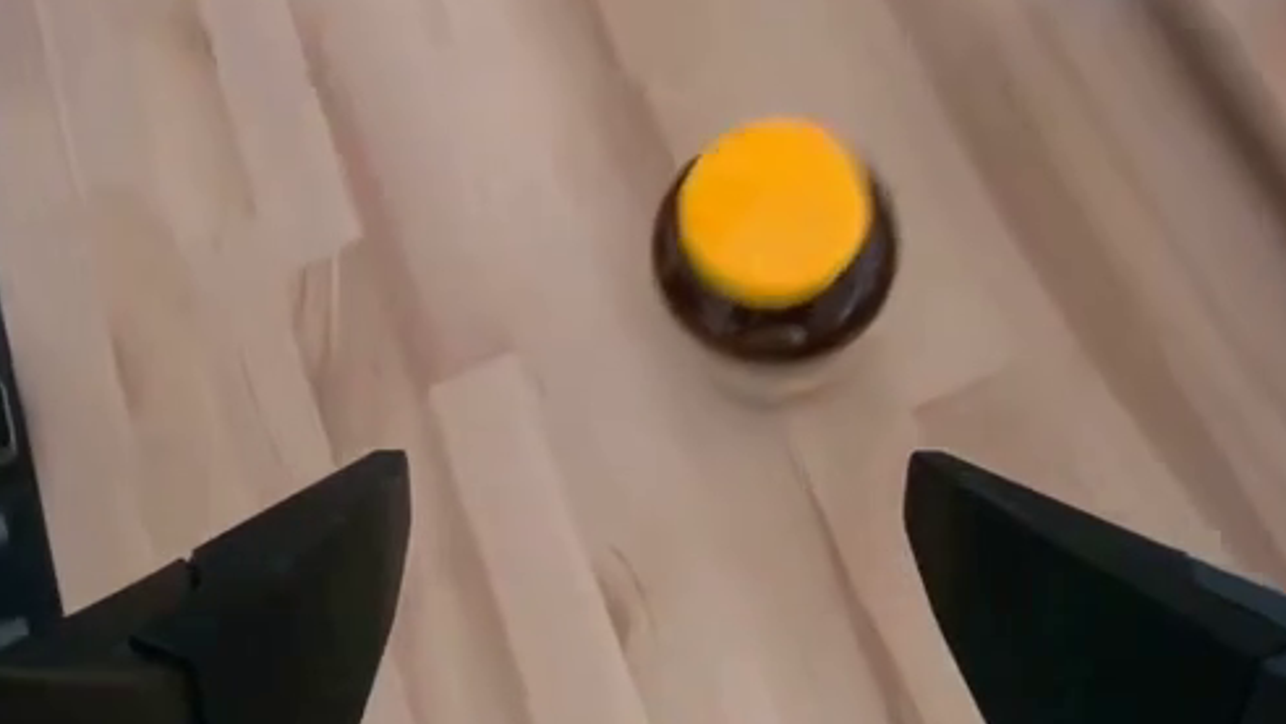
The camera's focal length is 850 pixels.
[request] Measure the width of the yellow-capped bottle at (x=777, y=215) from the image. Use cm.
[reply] about 6.9 centimeters
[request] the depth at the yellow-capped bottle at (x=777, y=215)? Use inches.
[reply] about 8.4 inches
